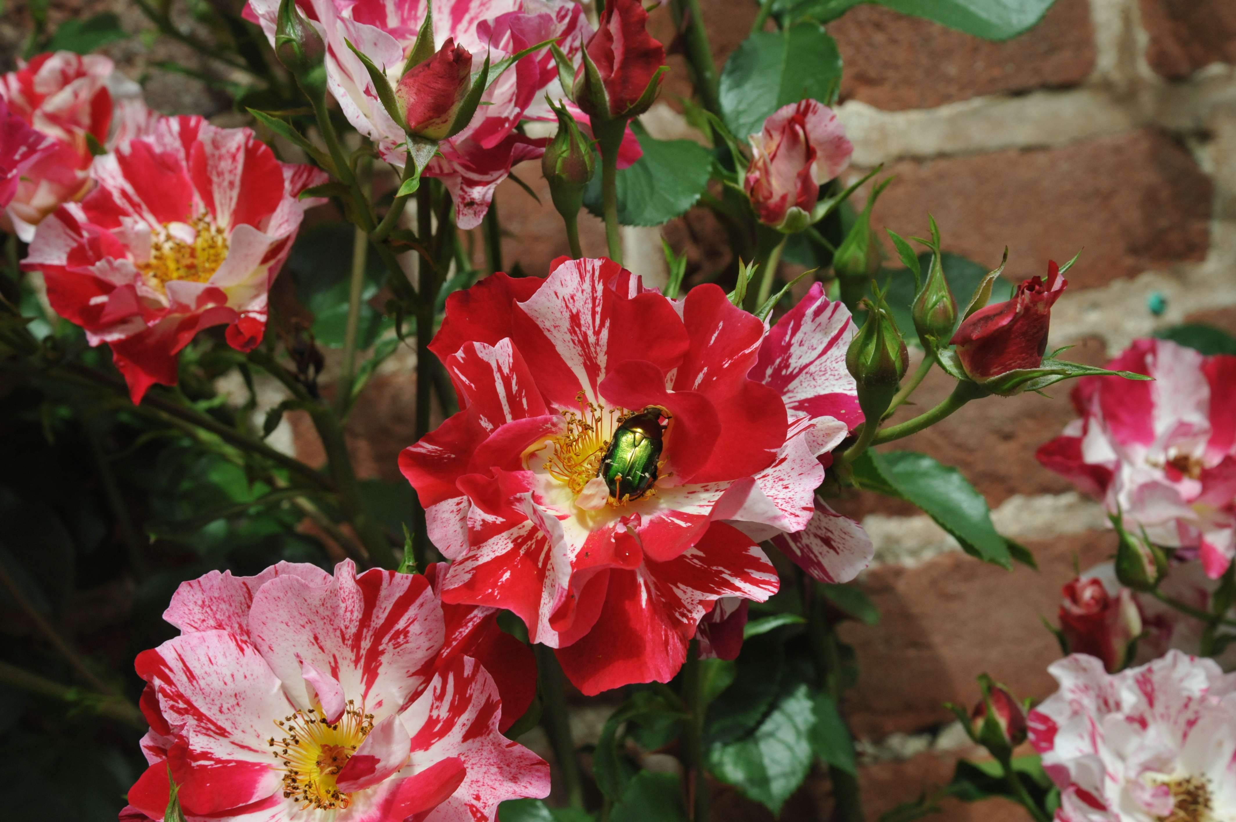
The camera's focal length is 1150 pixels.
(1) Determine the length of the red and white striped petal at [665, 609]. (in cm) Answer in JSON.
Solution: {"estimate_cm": 3.7}
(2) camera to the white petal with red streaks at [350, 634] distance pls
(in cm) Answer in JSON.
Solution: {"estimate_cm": 20.0}
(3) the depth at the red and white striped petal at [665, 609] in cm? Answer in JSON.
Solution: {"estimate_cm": 18.6}
